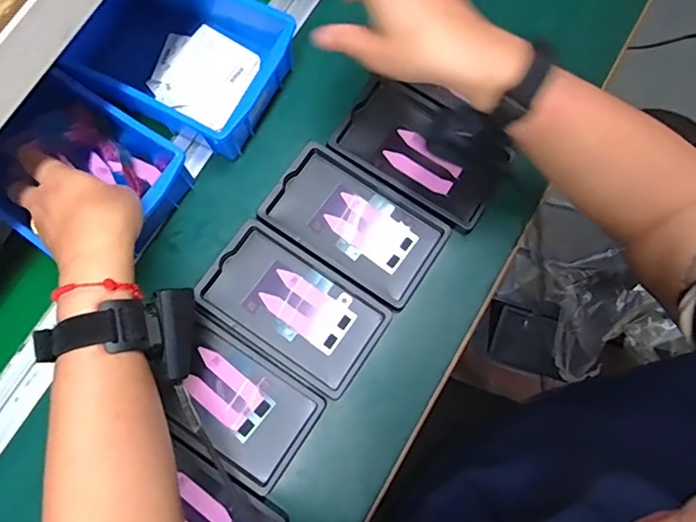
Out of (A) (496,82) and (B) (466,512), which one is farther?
(A) (496,82)

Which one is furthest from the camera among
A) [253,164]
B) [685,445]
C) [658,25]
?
[658,25]

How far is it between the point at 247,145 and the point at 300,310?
0.169m

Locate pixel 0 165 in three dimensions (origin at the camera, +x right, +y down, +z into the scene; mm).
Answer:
(-326, -90, 484)

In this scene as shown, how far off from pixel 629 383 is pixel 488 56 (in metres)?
0.225

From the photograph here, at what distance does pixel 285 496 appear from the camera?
438 mm

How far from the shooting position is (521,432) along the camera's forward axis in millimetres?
323

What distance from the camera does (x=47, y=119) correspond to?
483 mm

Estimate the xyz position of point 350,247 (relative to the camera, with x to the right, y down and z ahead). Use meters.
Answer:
(0.002, -0.012, 0.482)

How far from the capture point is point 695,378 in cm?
26.8

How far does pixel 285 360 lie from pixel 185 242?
5.66 inches

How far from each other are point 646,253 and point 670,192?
48 mm

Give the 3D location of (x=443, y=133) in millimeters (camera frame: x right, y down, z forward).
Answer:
(70, -93, 376)

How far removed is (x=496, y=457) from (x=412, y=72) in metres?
0.265

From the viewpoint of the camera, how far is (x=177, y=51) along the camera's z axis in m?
0.505

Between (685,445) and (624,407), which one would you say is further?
(624,407)

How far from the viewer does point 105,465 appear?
0.306 meters

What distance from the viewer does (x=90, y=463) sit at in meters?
0.306

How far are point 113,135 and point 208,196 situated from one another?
4.09 inches

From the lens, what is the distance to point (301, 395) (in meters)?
0.450

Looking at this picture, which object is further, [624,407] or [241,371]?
[241,371]

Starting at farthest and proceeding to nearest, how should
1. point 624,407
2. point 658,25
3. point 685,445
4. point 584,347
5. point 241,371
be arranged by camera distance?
point 658,25 → point 584,347 → point 241,371 → point 624,407 → point 685,445

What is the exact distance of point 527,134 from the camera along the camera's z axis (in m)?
0.374
